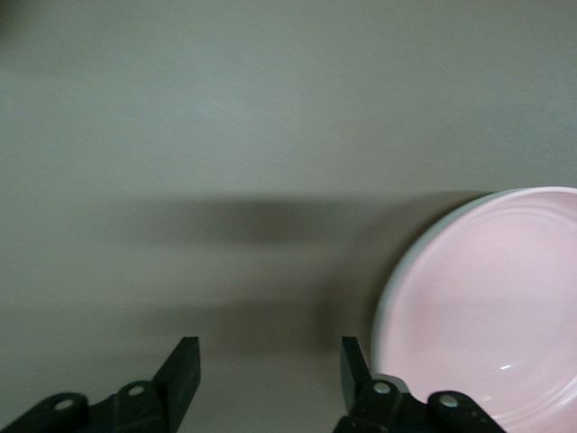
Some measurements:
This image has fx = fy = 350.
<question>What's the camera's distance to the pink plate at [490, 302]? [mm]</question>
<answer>243</answer>
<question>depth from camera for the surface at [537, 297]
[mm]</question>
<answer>247</answer>
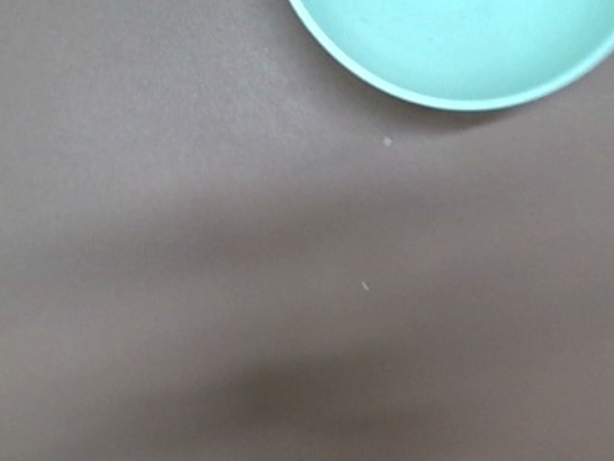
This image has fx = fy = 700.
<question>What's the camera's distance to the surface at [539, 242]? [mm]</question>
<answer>298</answer>
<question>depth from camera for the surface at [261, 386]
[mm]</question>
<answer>302</answer>
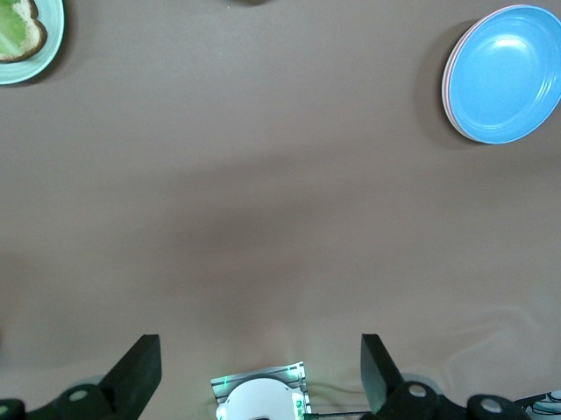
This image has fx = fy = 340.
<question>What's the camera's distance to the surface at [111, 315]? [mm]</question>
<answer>612</answer>
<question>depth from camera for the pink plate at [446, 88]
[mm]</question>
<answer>532</answer>
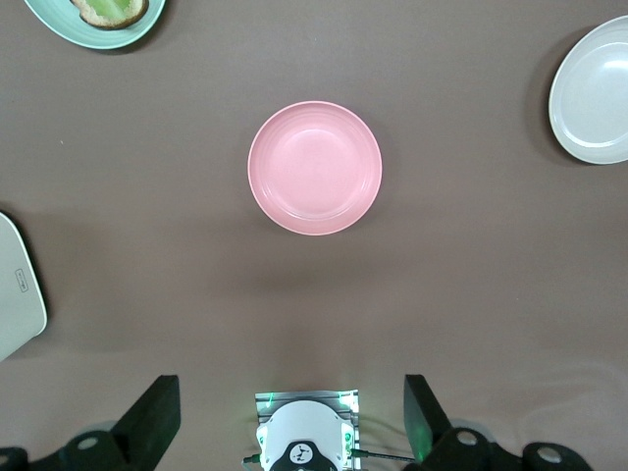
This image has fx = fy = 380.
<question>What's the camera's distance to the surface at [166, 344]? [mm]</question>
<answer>678</answer>
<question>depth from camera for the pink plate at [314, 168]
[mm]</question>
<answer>582</answer>
